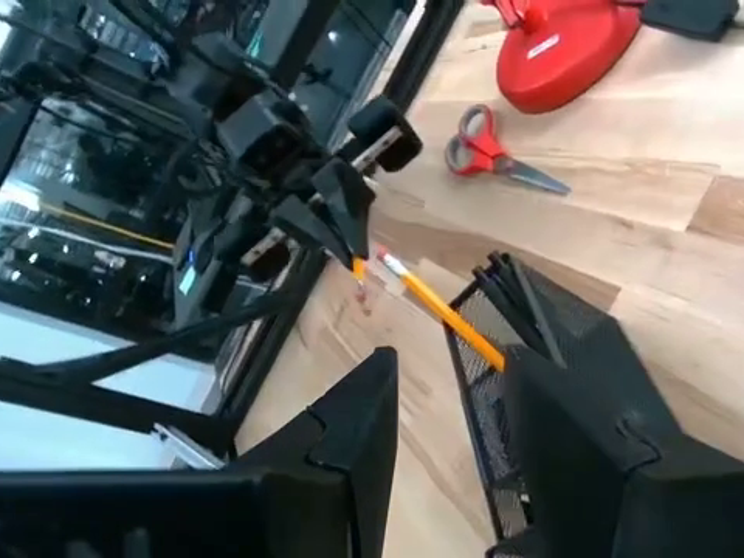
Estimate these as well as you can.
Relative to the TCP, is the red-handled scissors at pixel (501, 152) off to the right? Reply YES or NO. YES
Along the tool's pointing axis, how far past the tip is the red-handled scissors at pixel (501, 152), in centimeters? Approximately 38.4 centimeters
